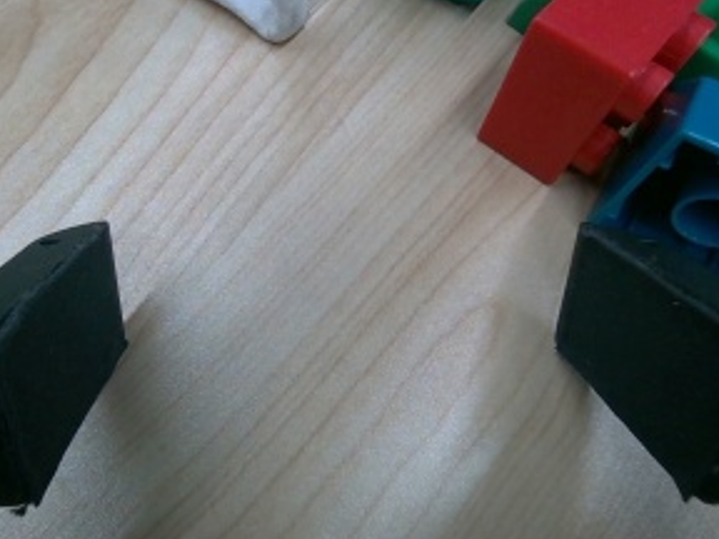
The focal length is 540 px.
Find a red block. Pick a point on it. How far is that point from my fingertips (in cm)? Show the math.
Where the fingertips would meet: at (331, 251), depth ≈ 10.8 cm
Red block: at (610, 43), depth ≈ 8.7 cm
Ahead = object depth - fingertip depth = 8.7 - 10.8 = -2.1 cm
Right of the fingertips ≈ 4.5 cm
Down from the fingertips ≈ -3.3 cm
Straight-line distance = sqrt(ahead^2 + right^2 + down^2) = sqrt((-2.1)^2 + 4.5^2 + (-3.3)^2) = 6.0 cm
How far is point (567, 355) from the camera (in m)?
0.095
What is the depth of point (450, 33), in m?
0.130
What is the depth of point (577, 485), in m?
0.090
